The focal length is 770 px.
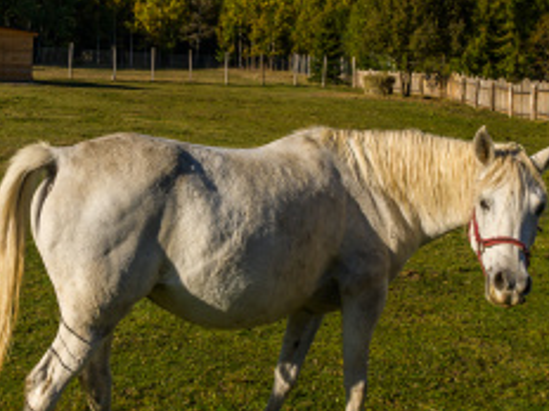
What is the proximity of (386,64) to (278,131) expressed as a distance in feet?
116

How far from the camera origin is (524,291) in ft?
15.4

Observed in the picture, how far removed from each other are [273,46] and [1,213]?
2450 inches

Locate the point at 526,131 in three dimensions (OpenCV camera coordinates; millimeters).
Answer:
(8670, -2764, 29192)

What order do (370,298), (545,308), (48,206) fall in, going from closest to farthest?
(48,206), (370,298), (545,308)

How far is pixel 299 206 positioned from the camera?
4.55m

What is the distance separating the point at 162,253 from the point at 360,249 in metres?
1.29

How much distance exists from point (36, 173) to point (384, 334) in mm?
4373

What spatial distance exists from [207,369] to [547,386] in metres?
2.64

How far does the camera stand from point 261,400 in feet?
19.5

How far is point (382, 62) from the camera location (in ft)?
197

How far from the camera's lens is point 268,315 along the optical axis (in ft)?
14.9

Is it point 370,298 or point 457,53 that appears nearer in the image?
point 370,298

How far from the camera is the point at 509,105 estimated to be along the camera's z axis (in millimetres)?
37746

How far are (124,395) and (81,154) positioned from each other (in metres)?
2.34

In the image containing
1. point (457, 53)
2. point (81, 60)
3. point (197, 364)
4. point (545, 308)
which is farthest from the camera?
point (81, 60)

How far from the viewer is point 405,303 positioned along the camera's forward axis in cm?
884

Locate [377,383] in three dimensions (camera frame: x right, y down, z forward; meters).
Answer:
(0.76, 1.37, 6.52)

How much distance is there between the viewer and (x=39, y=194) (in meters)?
4.08

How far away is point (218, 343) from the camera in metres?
7.14

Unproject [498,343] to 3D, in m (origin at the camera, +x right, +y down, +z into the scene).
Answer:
(1.95, 1.21, 7.69)

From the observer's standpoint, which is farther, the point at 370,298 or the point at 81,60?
the point at 81,60
